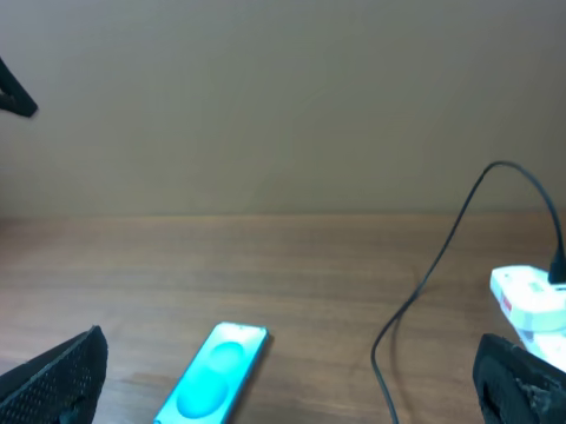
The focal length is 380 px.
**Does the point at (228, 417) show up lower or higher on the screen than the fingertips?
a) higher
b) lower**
b

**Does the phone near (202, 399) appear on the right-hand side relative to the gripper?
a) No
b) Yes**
a

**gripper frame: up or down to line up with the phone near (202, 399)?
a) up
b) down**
b

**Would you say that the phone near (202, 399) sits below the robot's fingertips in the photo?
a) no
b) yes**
b

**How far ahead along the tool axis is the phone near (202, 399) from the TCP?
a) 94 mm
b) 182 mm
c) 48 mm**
b

